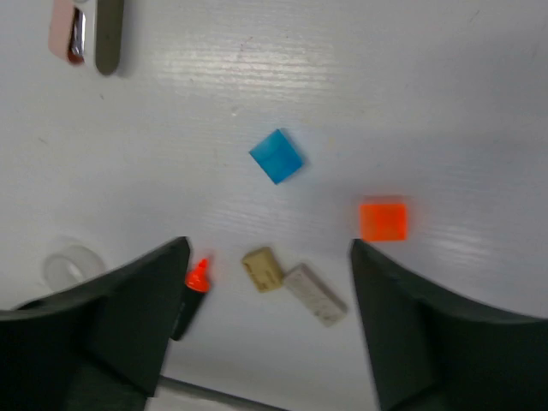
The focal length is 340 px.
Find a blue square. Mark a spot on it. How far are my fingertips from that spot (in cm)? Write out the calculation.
Where the fingertips would meet: at (268, 246), depth ~ 14.9 cm
Blue square: at (275, 153), depth ~ 22.9 cm
Ahead = object depth - fingertip depth = 22.9 - 14.9 = 8.0 cm
Right of the fingertips ~ 0.2 cm
Down from the fingertips ~ -5.3 cm
Distance = sqrt(ahead**2 + right**2 + down**2) = sqrt(8.0**2 + 0.2**2 + (-5.3)**2) = 9.6 cm
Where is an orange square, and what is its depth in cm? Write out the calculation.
Location: (383, 222)
Edge pixels: (360, 222), (407, 222)
Span in the image = 407 - 360 = 47 px
Real span ~ 3.0 cm
Distance = focal length * real span / span in the image = 340 * 3.0 / 47 = 21.7 cm
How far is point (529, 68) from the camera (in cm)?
18.7
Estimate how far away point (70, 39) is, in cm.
22.3
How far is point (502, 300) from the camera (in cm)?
23.6
